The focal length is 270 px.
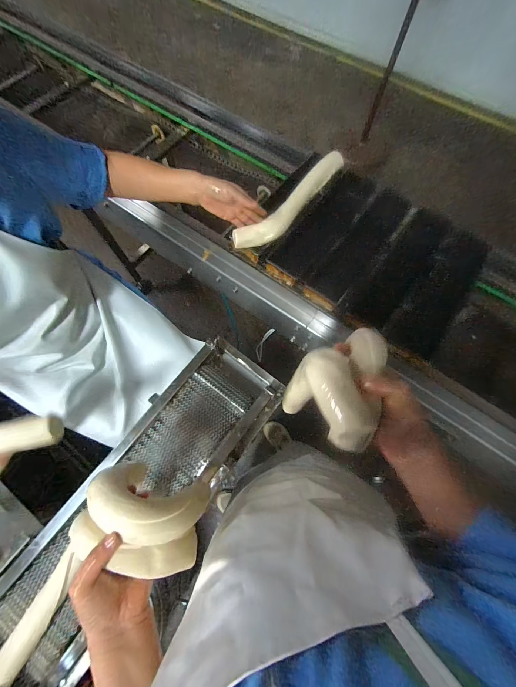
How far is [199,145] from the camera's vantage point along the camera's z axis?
37.83 inches

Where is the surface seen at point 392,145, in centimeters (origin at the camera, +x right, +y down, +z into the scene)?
(84.5, -124.6, 167.5)

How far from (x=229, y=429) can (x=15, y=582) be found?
0.490 m

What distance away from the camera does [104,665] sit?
0.922 feet

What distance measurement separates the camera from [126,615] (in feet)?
0.983

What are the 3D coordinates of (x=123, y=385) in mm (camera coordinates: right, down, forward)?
(-378, 117, 746)

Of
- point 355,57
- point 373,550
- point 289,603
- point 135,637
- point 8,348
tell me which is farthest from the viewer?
point 355,57

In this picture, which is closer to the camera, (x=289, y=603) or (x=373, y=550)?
(x=289, y=603)

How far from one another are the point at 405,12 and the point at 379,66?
0.230 m

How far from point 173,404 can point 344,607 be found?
20.41 inches

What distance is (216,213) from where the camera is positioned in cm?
59.9

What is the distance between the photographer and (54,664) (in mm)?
484

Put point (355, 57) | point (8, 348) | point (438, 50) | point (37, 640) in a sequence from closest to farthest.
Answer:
point (37, 640), point (8, 348), point (438, 50), point (355, 57)

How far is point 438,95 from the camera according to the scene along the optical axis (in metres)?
1.546

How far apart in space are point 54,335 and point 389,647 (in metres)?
0.762

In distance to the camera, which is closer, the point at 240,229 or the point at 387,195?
the point at 240,229

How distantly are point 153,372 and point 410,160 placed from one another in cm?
194.9

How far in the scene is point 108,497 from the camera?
315 mm

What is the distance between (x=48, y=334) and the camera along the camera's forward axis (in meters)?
0.625

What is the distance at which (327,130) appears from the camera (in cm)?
178.5

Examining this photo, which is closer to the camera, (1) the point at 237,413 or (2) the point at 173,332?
(1) the point at 237,413

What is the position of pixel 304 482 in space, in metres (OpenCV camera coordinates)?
(0.072, 0.217, 0.416)

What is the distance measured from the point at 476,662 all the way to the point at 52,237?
83.8 centimetres
